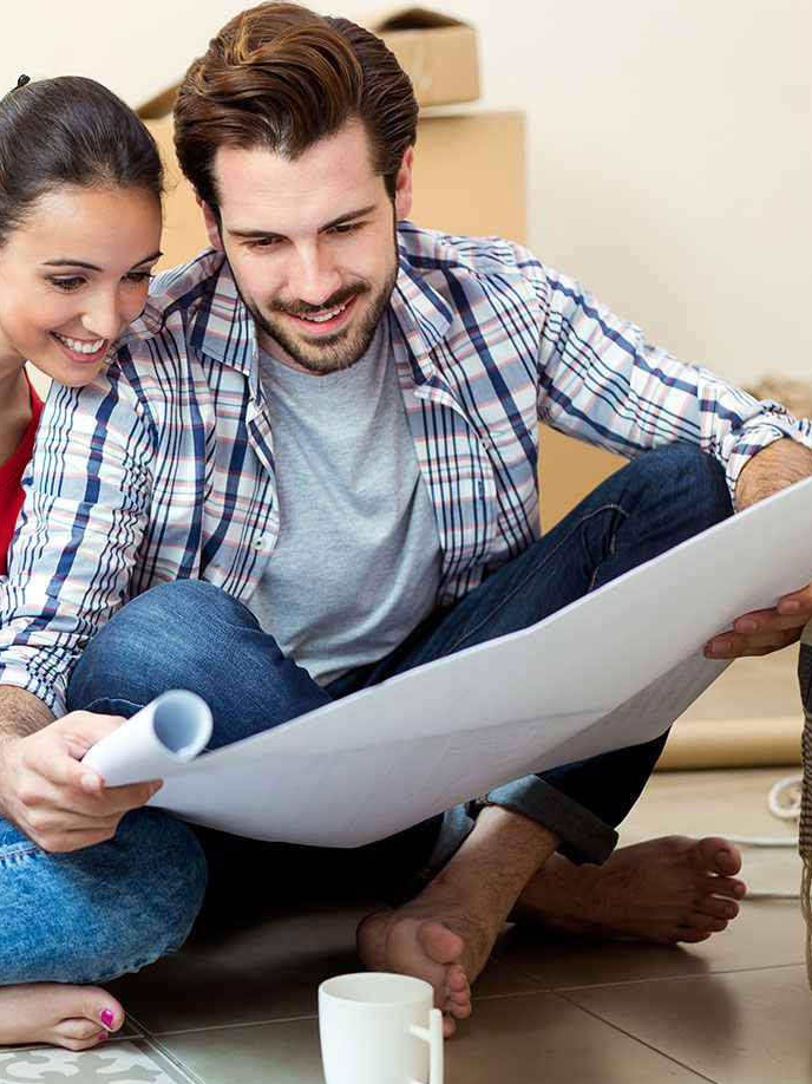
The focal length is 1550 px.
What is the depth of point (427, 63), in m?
2.420
